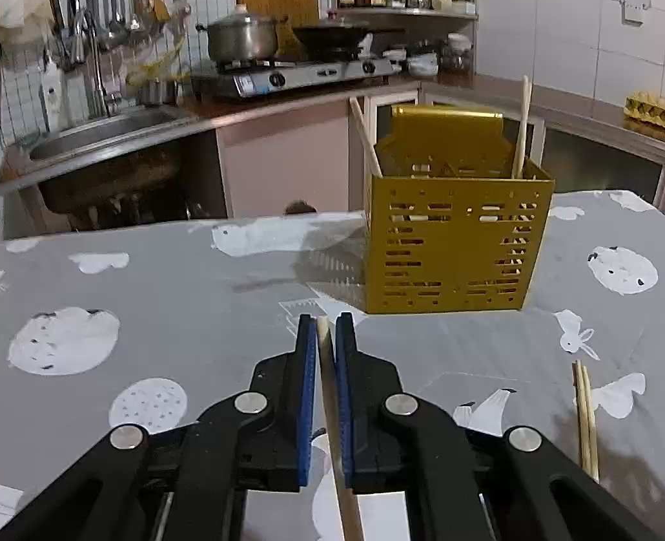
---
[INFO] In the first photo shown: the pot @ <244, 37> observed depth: 111 cm.
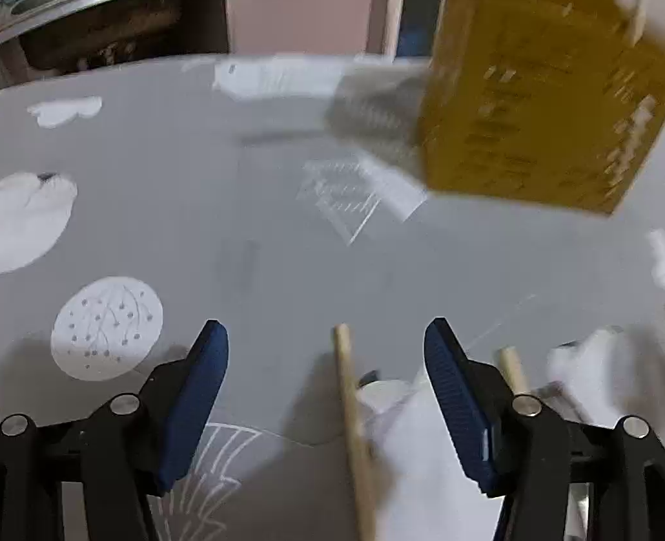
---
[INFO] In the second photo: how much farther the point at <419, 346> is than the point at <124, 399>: 10 cm.
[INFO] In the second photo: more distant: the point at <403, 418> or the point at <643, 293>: The point at <643, 293>.
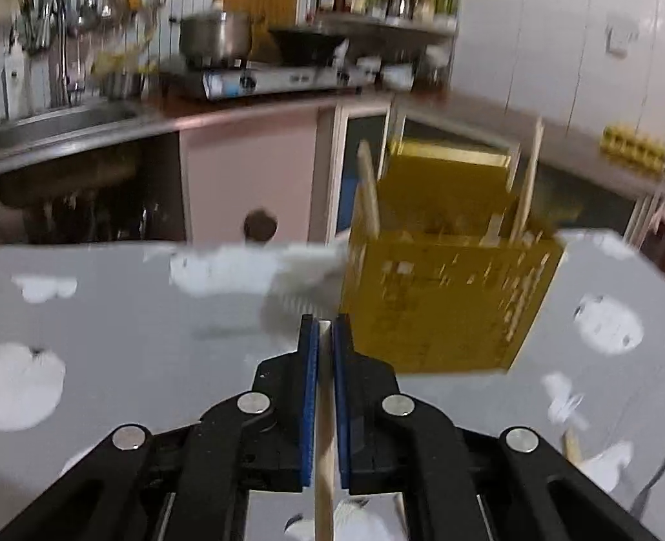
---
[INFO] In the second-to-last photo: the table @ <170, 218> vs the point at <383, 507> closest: The point at <383, 507>.
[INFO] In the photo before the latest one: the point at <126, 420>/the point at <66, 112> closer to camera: The point at <126, 420>.
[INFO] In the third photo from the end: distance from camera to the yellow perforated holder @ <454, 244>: 31 cm.
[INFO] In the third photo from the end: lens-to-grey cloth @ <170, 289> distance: 37 cm.
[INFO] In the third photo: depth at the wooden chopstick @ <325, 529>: 10 cm.
